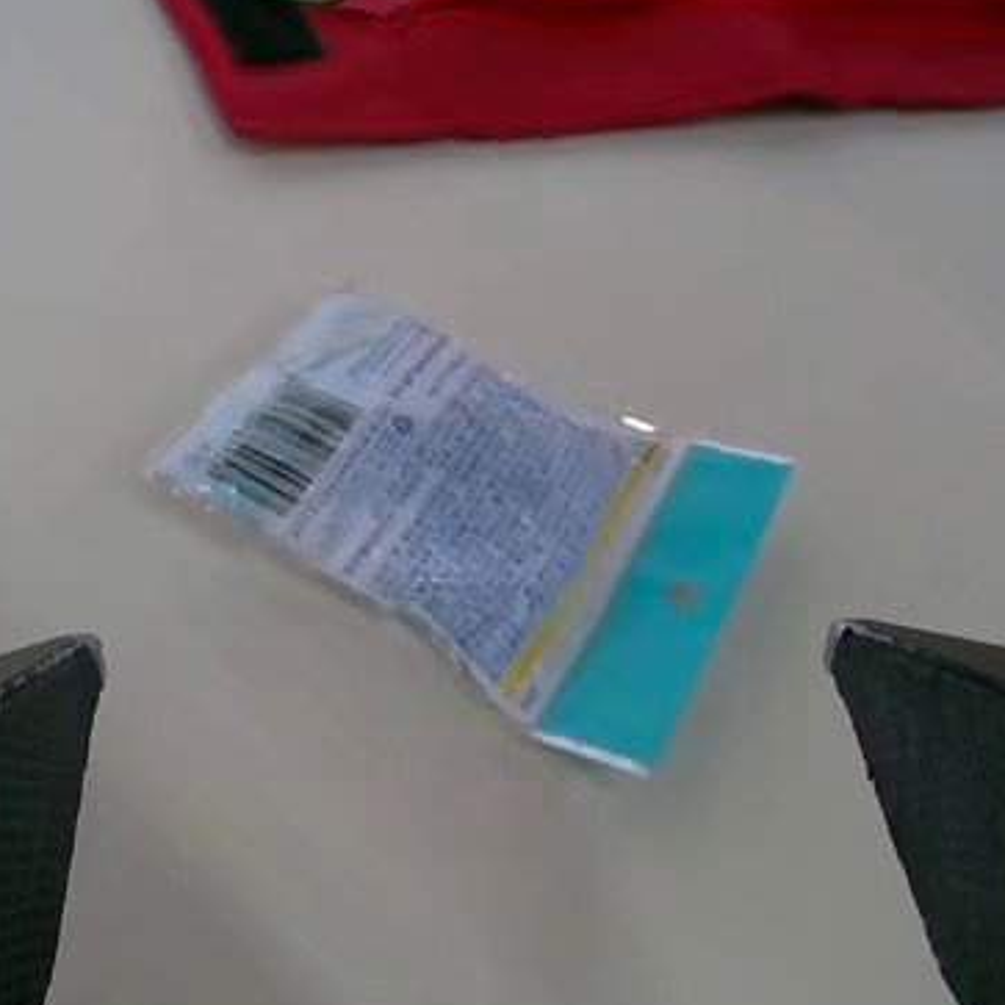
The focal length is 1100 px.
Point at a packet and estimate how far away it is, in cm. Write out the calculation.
Location: (571, 552)
Endpoints: (216, 397), (718, 625)
Apparent size = √((718 − 216)² + (625 − 397)²) = 551 px
Real size ≈ 9.2 cm
Distance from the camera = focal length × real size ÷ apparent size = 1100 × 9.2 ÷ 551 = 18.4 cm
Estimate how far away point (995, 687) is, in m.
0.078
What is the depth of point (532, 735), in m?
0.167
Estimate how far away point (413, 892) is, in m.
0.147
